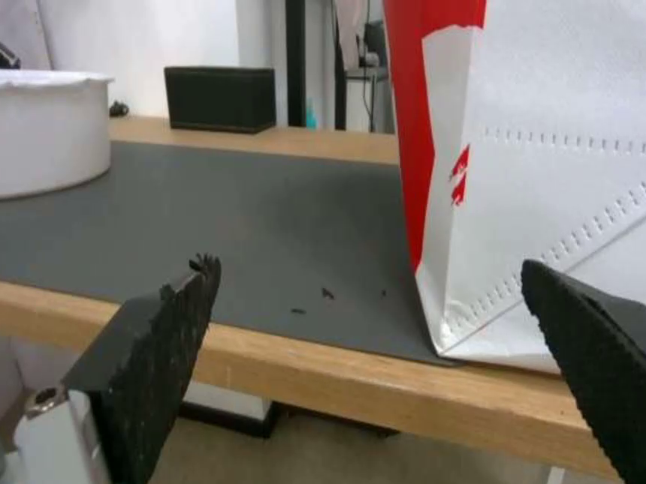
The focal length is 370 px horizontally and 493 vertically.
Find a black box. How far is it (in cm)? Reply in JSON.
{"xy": [208, 98], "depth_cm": 75.4}
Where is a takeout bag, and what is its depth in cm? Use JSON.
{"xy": [549, 118], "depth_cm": 17.7}
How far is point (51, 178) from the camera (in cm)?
41.7
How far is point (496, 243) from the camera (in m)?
0.201
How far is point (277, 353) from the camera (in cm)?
23.4
